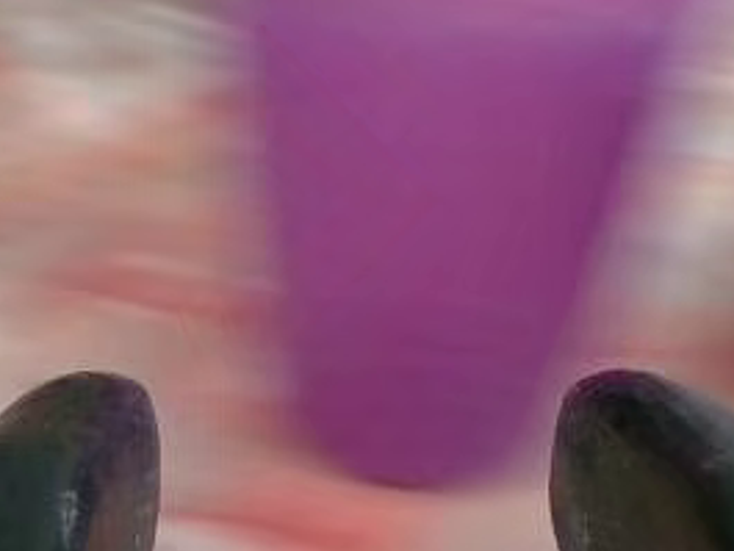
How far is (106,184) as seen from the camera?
0.286m

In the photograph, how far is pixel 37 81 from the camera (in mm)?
352

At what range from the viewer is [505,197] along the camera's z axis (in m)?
0.162

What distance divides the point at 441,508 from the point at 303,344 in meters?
0.035

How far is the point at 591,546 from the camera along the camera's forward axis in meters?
0.096

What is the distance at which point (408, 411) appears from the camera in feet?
0.604

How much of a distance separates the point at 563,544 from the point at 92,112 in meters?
0.254

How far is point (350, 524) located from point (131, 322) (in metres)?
0.073

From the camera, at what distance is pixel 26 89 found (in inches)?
13.55

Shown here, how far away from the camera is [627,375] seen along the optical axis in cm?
10.2

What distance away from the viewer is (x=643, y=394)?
0.095 m

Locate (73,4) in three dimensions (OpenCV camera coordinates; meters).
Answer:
(-0.111, -0.102, 0.427)

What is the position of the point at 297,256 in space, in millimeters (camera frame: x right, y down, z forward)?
(-11, -3, 174)

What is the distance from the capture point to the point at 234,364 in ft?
0.708

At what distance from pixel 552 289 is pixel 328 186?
0.128ft

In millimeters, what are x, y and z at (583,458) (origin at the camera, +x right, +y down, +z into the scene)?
(18, 16, 99)

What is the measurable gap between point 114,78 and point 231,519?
0.692 ft

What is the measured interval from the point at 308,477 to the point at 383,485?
0.041 feet
